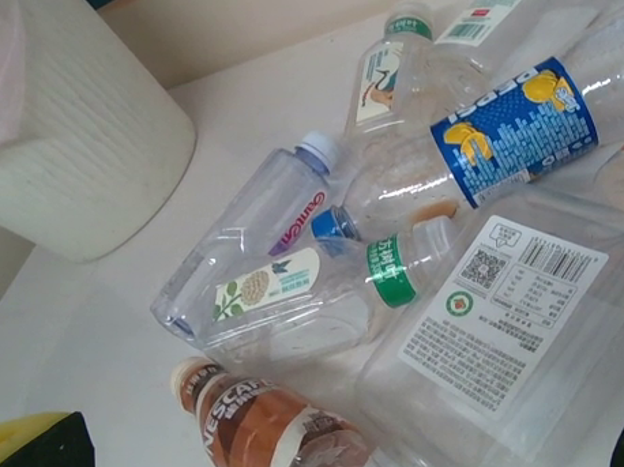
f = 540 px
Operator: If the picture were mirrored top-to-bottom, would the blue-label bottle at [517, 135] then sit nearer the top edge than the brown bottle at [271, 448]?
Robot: No
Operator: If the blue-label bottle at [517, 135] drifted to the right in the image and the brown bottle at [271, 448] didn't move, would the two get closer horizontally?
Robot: No
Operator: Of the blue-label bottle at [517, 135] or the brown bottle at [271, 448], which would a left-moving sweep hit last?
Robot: The brown bottle
